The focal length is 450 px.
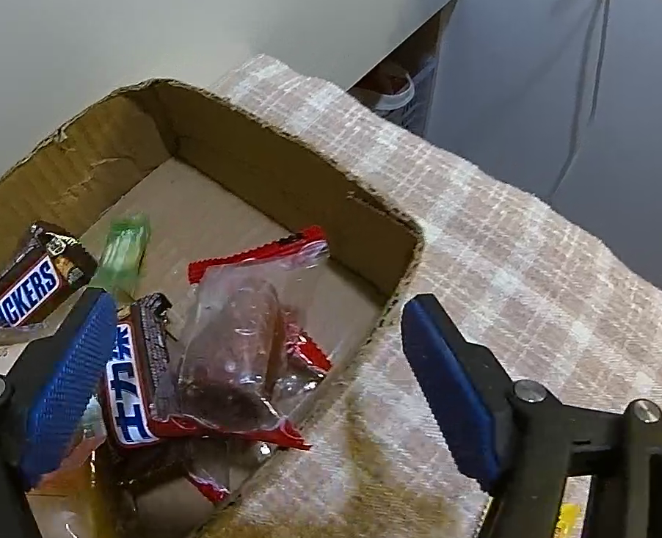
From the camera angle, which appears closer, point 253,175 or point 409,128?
point 253,175

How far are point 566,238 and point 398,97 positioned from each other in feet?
1.454

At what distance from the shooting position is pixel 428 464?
0.584 feet

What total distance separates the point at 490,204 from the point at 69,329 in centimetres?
20.7

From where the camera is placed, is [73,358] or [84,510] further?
[84,510]

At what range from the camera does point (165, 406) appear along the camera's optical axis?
0.444 feet

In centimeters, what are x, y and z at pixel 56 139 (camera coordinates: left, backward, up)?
(13.3, -18.3, 5.9)

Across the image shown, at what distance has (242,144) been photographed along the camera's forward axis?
19.8 cm

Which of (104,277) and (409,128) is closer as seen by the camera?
(104,277)

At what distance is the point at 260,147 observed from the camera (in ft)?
0.623

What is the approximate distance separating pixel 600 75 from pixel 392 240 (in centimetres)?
52.4

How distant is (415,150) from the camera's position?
247 mm

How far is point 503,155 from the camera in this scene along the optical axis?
72.7cm

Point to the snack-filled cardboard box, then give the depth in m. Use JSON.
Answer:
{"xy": [178, 125], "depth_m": 0.223}

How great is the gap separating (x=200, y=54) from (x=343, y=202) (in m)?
0.173

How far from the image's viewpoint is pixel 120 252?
0.208 metres

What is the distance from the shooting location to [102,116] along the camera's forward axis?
19.6 centimetres

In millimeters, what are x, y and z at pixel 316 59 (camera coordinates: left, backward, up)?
(9, -378, 188)
